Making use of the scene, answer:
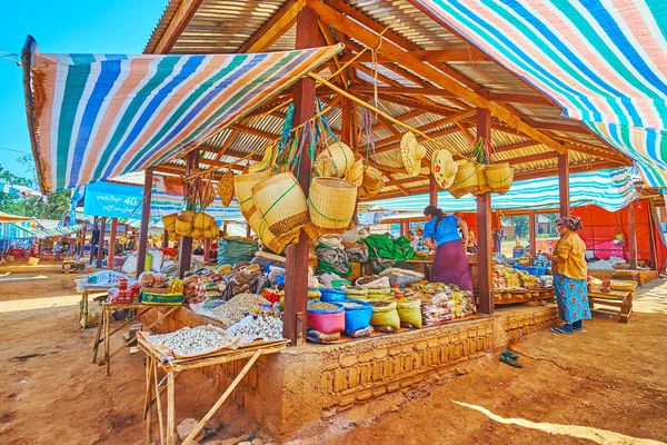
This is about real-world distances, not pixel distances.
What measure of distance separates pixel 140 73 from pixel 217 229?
4086 mm

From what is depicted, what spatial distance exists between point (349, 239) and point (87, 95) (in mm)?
4086

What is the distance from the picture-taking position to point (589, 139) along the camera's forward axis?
5910mm

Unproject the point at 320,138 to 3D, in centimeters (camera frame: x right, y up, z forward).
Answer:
(-12, 78, 314)

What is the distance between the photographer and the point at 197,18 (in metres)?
3.52

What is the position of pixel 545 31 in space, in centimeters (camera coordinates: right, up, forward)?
(112, 100, 179)

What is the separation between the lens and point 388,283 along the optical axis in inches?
179

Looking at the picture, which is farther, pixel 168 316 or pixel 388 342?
pixel 168 316

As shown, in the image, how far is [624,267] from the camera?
11328 mm

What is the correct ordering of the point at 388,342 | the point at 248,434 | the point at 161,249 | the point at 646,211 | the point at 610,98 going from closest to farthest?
the point at 610,98 → the point at 248,434 → the point at 388,342 → the point at 161,249 → the point at 646,211

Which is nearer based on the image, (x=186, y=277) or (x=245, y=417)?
(x=245, y=417)

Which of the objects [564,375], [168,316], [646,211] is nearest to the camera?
[564,375]

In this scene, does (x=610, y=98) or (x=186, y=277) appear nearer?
(x=610, y=98)

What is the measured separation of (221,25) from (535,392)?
5.25 metres

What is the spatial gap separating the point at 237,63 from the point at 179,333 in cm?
227

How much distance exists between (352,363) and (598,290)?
6199 mm

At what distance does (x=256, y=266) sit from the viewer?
5051 mm

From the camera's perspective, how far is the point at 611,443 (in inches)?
109

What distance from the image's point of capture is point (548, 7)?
5.25 ft

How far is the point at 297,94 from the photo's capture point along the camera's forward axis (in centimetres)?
317

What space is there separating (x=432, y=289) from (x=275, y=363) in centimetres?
241

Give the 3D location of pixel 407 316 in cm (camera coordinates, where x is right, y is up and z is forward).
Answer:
(80, -102, 368)

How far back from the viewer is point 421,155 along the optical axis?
3.91 metres
